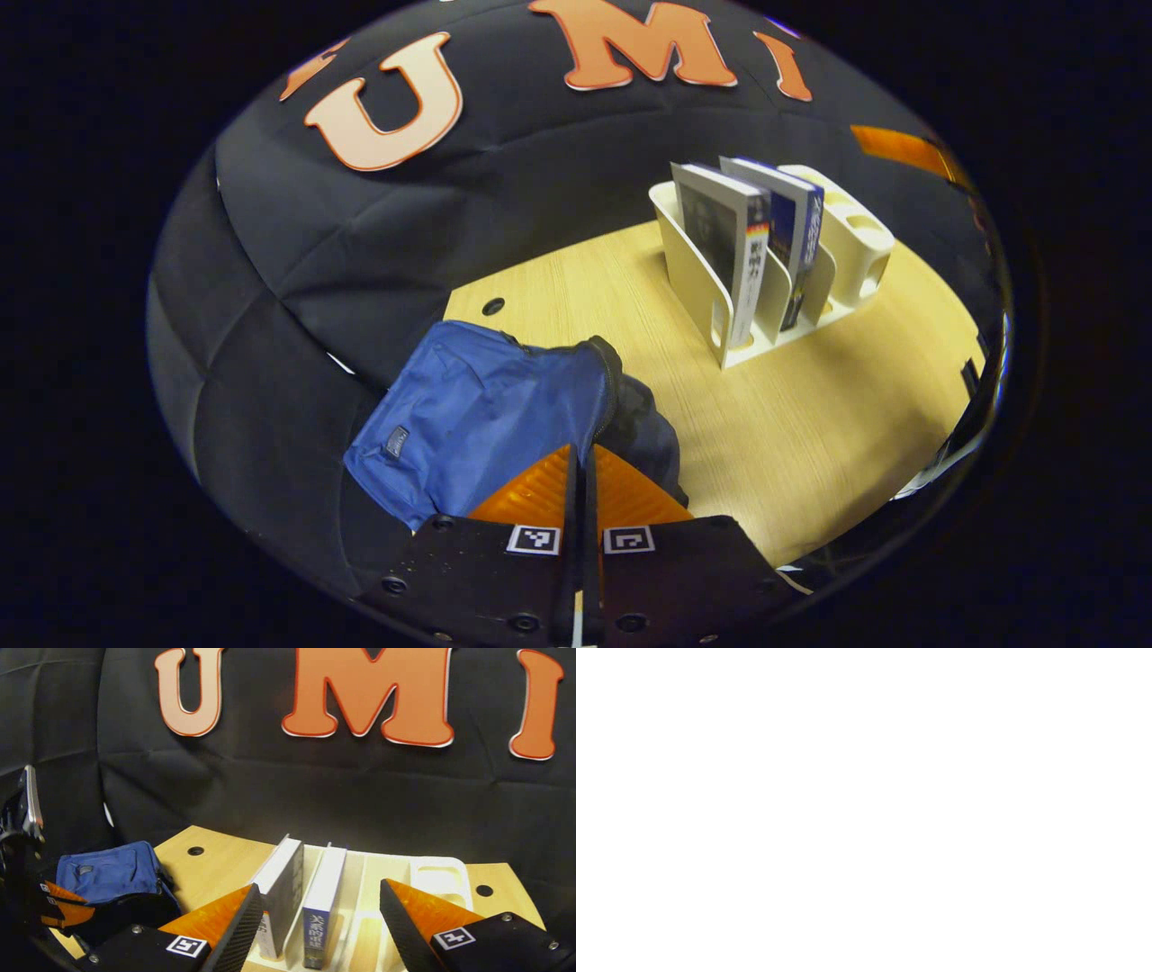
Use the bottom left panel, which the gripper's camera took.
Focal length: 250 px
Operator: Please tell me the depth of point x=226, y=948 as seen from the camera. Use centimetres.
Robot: 8.7 centimetres.
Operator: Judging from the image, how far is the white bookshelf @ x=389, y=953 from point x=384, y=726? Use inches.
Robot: 19.6 inches.
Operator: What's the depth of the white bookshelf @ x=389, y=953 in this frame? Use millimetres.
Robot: 347 millimetres.
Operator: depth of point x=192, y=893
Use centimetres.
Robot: 53.7 centimetres.
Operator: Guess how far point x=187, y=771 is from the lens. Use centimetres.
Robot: 66.5 centimetres.
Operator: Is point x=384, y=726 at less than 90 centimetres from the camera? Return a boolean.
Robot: True
